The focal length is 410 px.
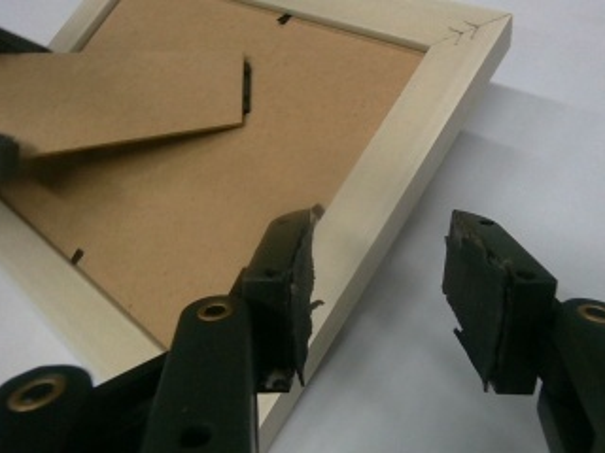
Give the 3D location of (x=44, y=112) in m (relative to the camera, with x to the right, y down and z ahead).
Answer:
(-0.112, -0.050, 0.190)

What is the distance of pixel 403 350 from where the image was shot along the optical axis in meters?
0.155

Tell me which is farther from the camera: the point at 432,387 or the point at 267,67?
the point at 267,67

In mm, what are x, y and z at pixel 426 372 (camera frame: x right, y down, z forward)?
(46, 54, 149)

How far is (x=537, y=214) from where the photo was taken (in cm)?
16.7

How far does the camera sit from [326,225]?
0.441ft

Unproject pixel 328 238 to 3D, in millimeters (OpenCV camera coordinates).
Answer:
(8, 4, 131)

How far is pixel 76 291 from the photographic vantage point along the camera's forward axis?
0.601ft

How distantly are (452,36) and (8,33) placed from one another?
0.705 ft

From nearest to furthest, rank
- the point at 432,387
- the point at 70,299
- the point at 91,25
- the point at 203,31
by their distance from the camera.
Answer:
the point at 432,387, the point at 70,299, the point at 203,31, the point at 91,25

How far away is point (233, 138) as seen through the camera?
18.2 cm

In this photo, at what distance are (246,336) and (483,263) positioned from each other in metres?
0.048

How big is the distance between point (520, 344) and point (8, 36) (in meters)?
0.260

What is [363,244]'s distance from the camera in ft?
0.404

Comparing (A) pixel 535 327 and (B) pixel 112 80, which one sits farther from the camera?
(B) pixel 112 80

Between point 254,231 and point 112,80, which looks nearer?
point 254,231

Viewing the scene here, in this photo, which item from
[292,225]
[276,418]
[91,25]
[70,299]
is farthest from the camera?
[91,25]

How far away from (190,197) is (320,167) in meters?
0.059

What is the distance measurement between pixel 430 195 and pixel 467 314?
10.8 cm

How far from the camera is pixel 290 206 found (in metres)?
0.157

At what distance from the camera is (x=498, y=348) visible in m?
0.074

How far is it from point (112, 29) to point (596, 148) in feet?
0.880

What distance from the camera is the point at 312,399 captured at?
0.510 feet
